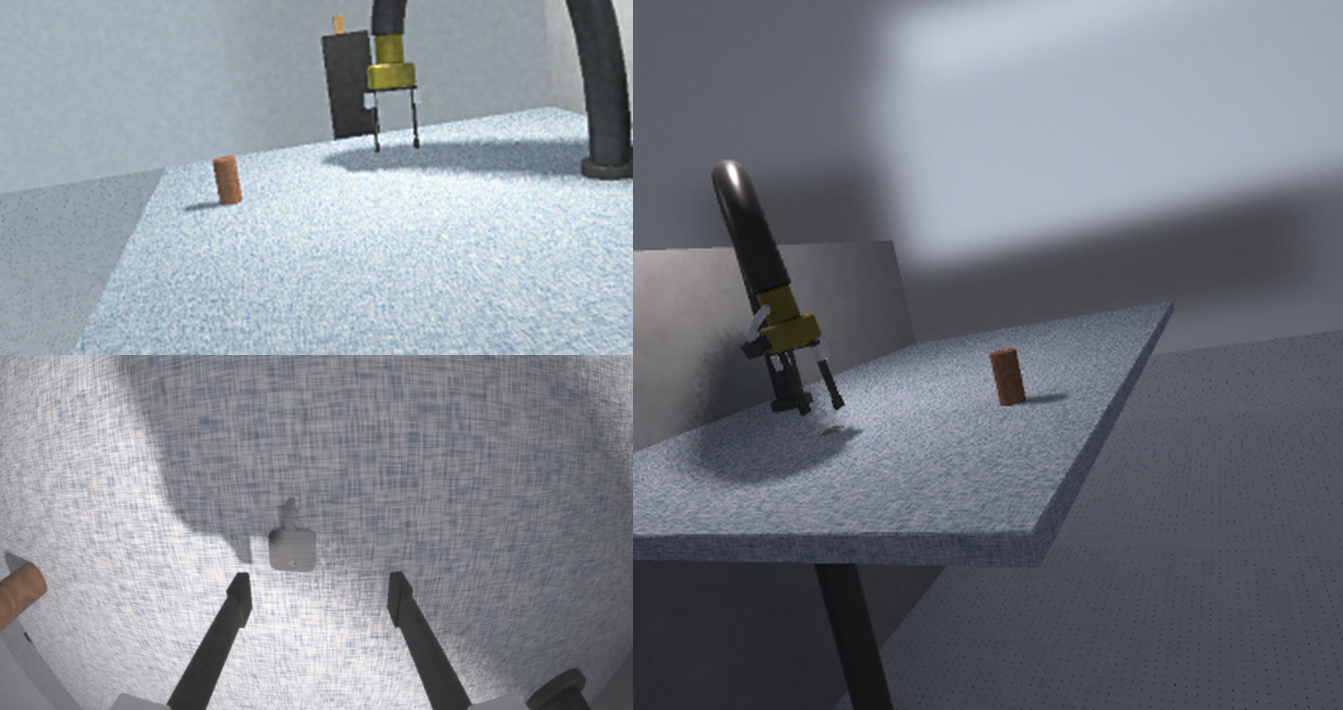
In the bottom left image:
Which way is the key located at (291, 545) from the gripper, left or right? left
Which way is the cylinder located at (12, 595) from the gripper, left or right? left
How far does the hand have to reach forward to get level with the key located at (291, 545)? 2.9 cm
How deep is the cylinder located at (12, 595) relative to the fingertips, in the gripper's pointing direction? 0.9 cm
